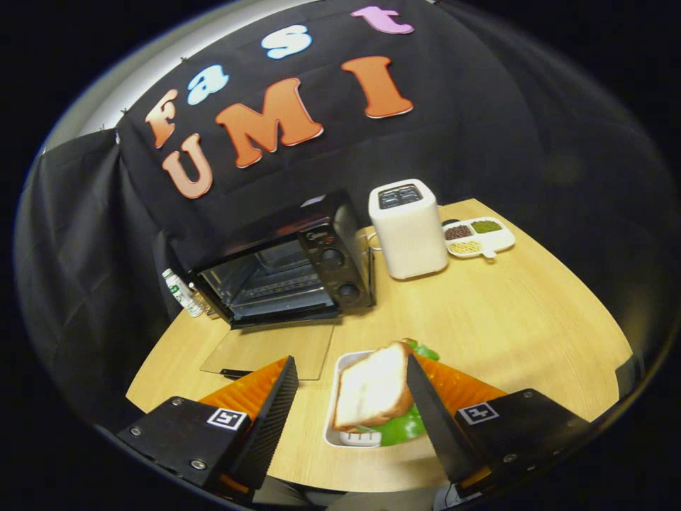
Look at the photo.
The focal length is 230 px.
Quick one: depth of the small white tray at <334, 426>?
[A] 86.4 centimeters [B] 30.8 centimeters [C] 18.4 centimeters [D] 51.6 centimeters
C
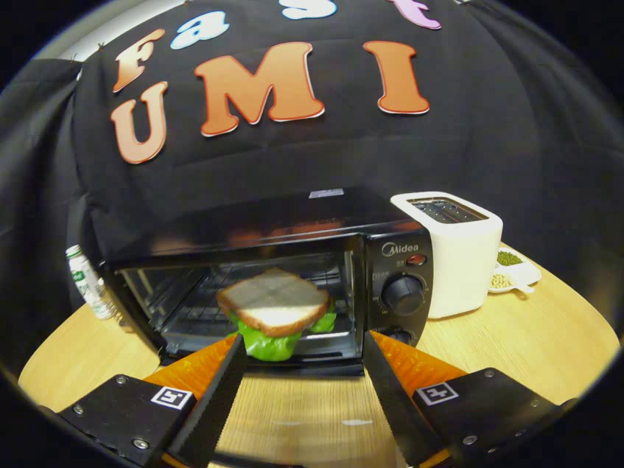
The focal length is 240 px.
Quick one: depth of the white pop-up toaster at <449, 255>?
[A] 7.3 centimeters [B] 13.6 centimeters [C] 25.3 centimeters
C
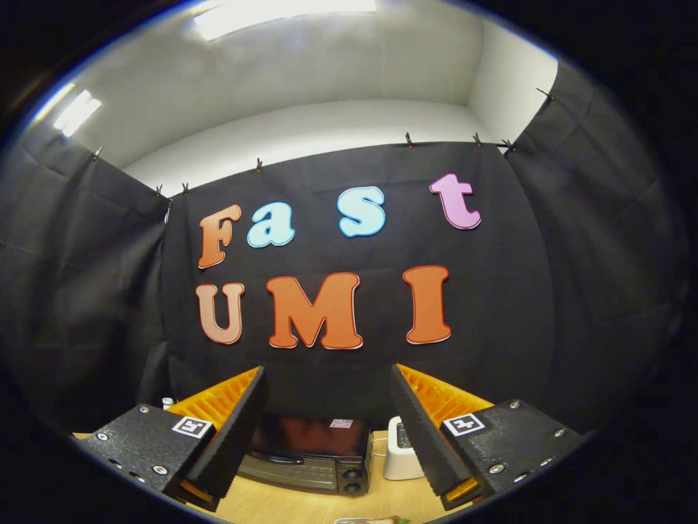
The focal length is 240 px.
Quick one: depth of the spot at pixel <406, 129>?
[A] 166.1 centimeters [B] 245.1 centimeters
A
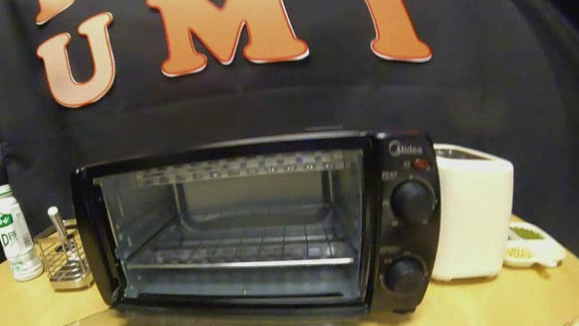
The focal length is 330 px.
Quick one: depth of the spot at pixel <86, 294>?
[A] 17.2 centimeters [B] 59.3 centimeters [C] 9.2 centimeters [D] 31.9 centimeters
D
